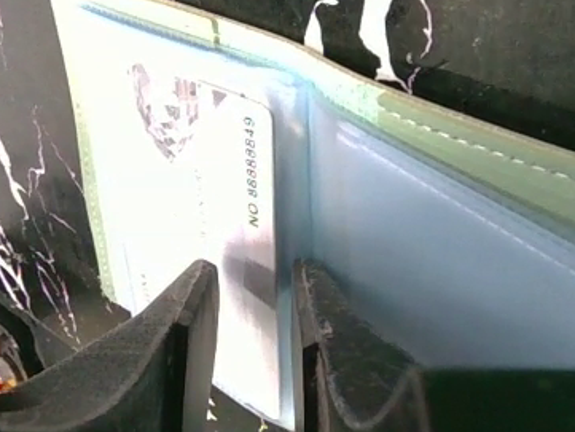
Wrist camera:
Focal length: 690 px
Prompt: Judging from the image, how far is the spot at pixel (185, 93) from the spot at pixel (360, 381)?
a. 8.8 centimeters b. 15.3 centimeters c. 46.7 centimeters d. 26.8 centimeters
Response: a

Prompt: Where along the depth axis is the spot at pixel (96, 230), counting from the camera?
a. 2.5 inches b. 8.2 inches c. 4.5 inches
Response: b

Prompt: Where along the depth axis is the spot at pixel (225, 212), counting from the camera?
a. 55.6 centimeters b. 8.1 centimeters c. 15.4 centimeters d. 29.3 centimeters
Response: c

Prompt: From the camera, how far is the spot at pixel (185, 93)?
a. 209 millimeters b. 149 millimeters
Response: b

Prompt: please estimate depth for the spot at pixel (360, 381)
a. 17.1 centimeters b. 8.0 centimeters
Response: b

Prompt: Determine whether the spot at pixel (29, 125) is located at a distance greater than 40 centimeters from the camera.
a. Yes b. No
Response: b

